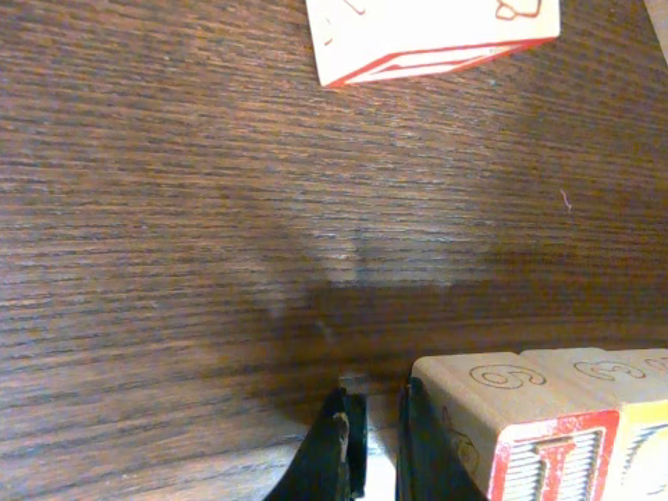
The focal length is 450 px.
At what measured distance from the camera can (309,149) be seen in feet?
0.282

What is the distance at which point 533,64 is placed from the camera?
3.89 inches

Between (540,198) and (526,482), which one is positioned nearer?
(526,482)

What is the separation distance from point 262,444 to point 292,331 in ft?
0.080

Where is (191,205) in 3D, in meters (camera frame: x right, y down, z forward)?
(-0.025, -0.008, 0.081)

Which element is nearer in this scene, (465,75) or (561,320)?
(465,75)

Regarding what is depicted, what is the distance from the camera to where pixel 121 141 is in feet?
0.249

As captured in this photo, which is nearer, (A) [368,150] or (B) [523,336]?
(A) [368,150]

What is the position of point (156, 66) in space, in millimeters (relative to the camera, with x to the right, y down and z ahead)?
(-29, -30, 76)

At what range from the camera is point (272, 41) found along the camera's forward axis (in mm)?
81

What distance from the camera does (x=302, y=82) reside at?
0.274 feet

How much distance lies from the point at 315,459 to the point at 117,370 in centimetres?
4.0

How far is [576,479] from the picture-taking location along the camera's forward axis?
8.4 cm

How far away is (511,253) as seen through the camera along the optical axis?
106 millimetres

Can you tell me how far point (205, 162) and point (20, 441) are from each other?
2.23 inches

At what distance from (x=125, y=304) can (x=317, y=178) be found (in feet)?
0.134

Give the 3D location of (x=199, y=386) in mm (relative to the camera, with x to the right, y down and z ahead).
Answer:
(-25, 26, 87)

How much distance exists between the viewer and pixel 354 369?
0.320 feet

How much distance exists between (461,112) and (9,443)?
10.4 cm

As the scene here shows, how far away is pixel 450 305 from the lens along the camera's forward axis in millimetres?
103

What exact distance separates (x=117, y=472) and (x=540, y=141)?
4.41 inches
